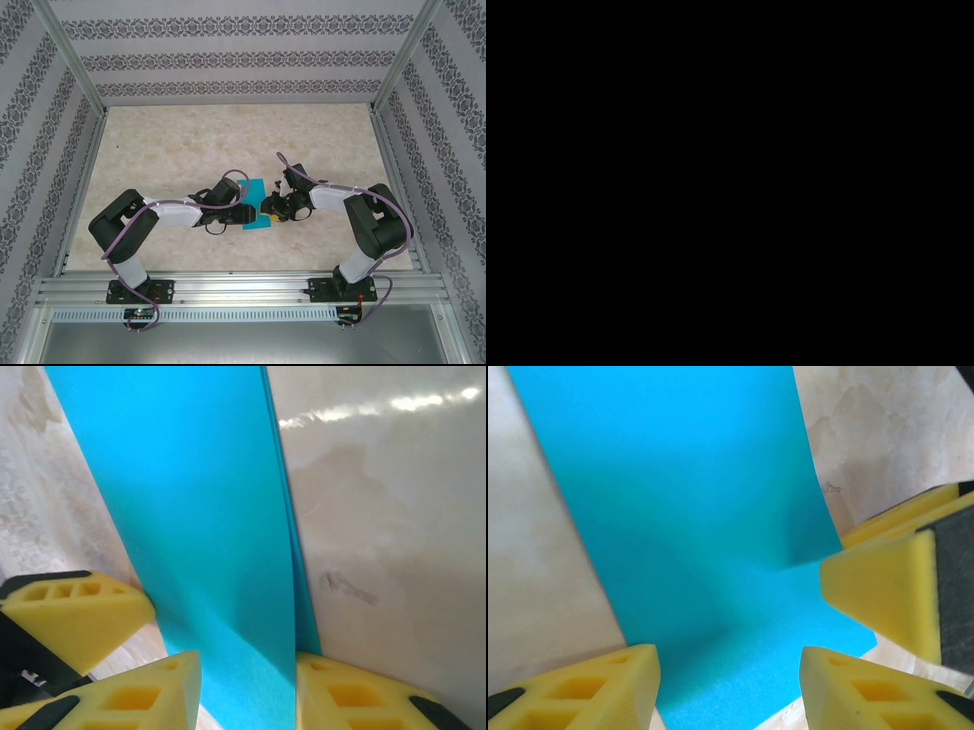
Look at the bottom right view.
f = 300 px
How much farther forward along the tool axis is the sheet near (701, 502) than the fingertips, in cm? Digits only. 2.7
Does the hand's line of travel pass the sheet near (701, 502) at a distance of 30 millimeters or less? no
